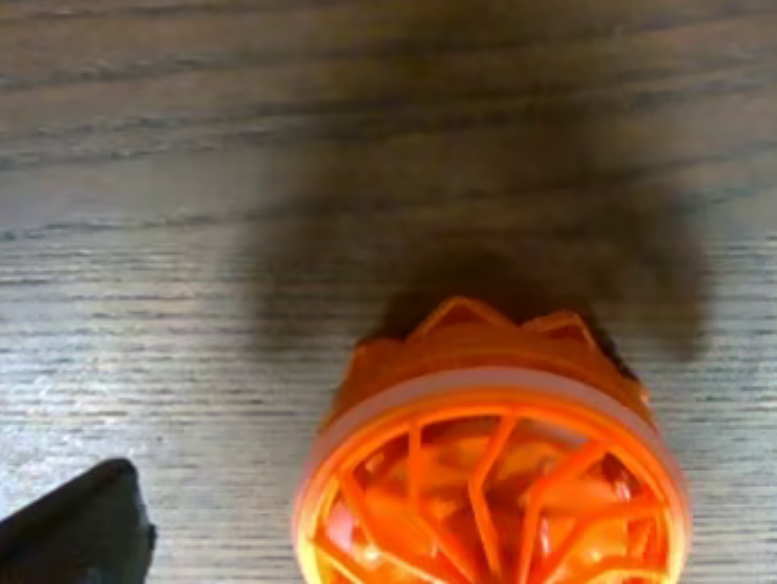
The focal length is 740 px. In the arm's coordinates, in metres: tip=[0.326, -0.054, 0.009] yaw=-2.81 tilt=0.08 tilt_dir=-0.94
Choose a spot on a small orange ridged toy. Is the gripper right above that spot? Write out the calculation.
Small orange ridged toy: at (491, 510)
Going straight down, the gripper lands at: (470, 497)
Gap right in the picture ≈ 0.002 m
Gap up in the picture ≈ 0.003 m
Picture right, in the arm's axes = (cos(yaw), sin(yaw)) = (cos(-2.81), sin(-2.81)) = (-0.946, -0.326)
Picture up, in the arm's axes = (-sin(yaw), cos(yaw)) = (0.326, -0.946)
Move = gap right × picture right + gap up × picture up = 0.002 × (-0.946, -0.326) + 0.003 × (0.326, -0.946) = (-0.001, -0.003) m
Goal = tip + move = (0.326, -0.054) + (-0.001, -0.003) = (0.325, -0.057) m
Length of the move = √((-0.001)² + (-0.003)²) = 0.003 m
Lined up (within 0.02 m)? 0.003 < 0.02, so yes
